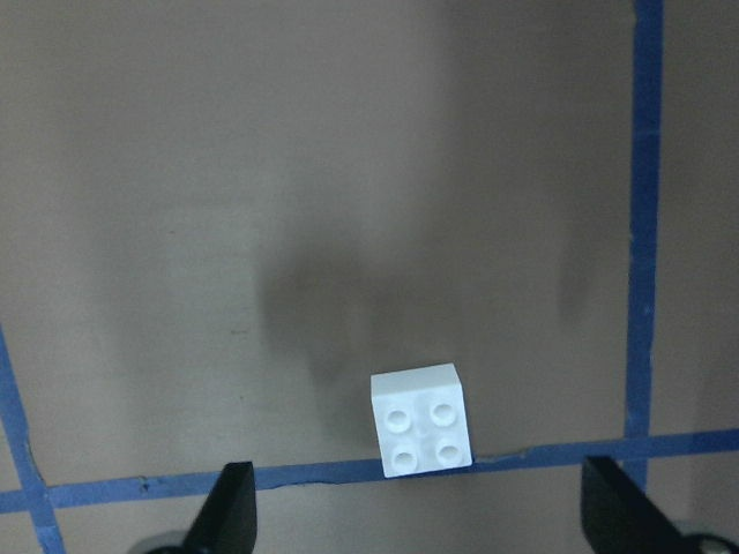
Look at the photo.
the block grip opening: 3.1 centimeters.
